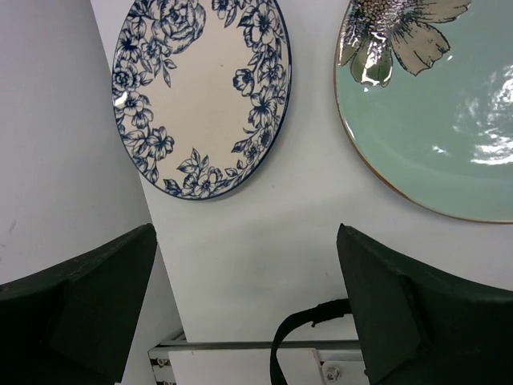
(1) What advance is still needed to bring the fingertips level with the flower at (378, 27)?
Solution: 0.144 meters
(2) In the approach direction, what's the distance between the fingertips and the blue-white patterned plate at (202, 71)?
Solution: 0.200 meters
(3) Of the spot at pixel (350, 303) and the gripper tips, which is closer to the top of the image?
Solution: the gripper tips
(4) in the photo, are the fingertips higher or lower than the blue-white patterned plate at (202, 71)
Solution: lower
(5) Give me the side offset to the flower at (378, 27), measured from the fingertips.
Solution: right 0.091 meters
